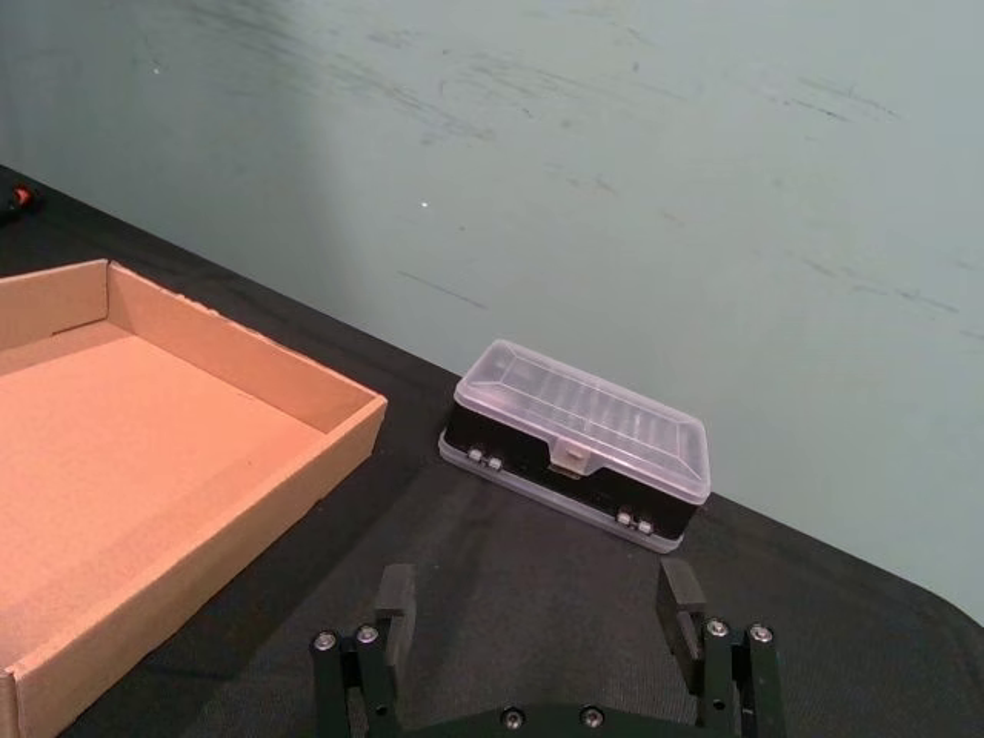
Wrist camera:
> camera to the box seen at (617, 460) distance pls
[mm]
I'd estimate 344 millimetres.
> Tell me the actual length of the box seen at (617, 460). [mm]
My estimate is 153 millimetres.
